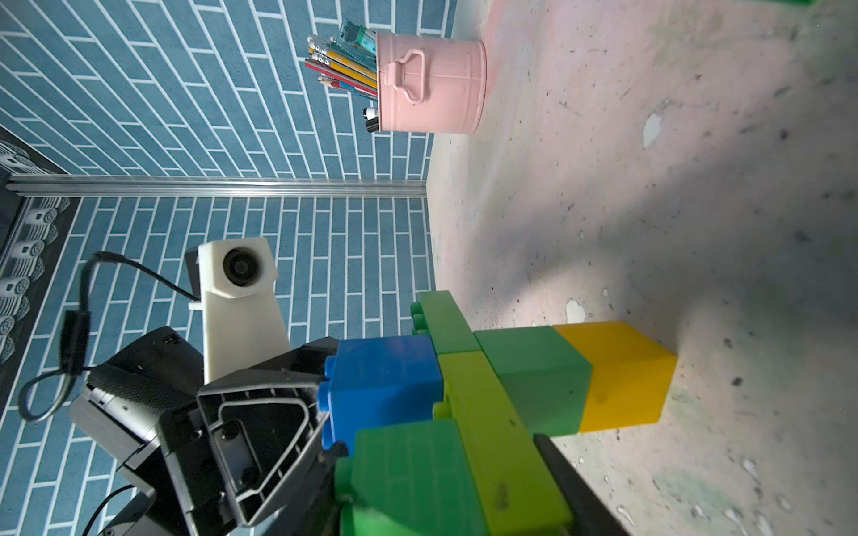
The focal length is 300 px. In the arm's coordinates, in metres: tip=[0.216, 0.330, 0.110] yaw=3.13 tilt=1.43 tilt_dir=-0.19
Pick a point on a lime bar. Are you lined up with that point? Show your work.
Lime bar: pixel (486, 418)
Spot straight below the gripper: (718, 418)
Gap right in the image ≈ 0.008 m (as if seen from straight overhead; perspective puts the point's pixel left of the landing spot)
Gap up in the image ≈ 0.016 m
Image right, in the arm's axes = (cos(yaw), sin(yaw)) = (cos(3.13), sin(3.13)) = (-1.000, 0.012)
Image up, in the arm's axes = (-sin(yaw), cos(yaw)) = (-0.012, -1.000)
Move = gap right × image right + gap up × image up = 0.008 × (-1.000, 0.012) + 0.016 × (-0.012, -1.000) = (-0.008, -0.016) m
Target = tip + move = (0.216, 0.330) + (-0.008, -0.016) = (0.208, 0.314) m
Distance to move = √((-0.008)² + (-0.016)²) = 0.018 m
Lined up (within 0.02 m)? 0.018 < 0.02, so yes
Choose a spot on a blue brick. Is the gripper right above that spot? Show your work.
Blue brick: pixel (384, 385)
Spot straight below the gripper: (718, 418)
Gap right in the image ≈ -0.012 m
Gap up in the image ≈ 0.015 m
Image right, in the arm's axes = (cos(yaw), sin(yaw)) = (cos(3.13), sin(3.13)) = (-1.000, 0.012)
Image up, in the arm's axes = (-sin(yaw), cos(yaw)) = (-0.012, -1.000)
Move = gap right × image right + gap up × image up = -0.012 × (-1.000, 0.012) + 0.015 × (-0.012, -1.000) = (0.012, -0.015) m
Target = tip + move = (0.216, 0.330) + (0.012, -0.015) = (0.228, 0.315) m
Distance to move = √(0.012² + (-0.015)²) = 0.019 m
Lined up (within 0.02 m)? 0.019 < 0.02, so yes
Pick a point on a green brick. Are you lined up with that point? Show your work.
Green brick: pixel (408, 473)
Spot straight below the gripper: (718, 418)
Gap right in the image ≈ 0.020 m (as if seen from straight overhead; perspective puts the point's pixel left of the landing spot)
Gap up in the image ≈ 0.014 m (as if seen from straight overhead; perspective puts the point's pixel below the landing spot)
Image right, in the arm's axes = (cos(yaw), sin(yaw)) = (cos(3.13), sin(3.13)) = (-1.000, 0.012)
Image up, in the arm's axes = (-sin(yaw), cos(yaw)) = (-0.012, -1.000)
Move = gap right × image right + gap up × image up = 0.020 × (-1.000, 0.012) + 0.014 × (-0.012, -1.000) = (-0.020, -0.014) m
Target = tip + move = (0.216, 0.330) + (-0.020, -0.014) = (0.196, 0.316) m
Distance to move = √((-0.020)² + (-0.014)²) = 0.024 m
Lined up (within 0.02 m)? 0.024 ≥ 0.02, so no
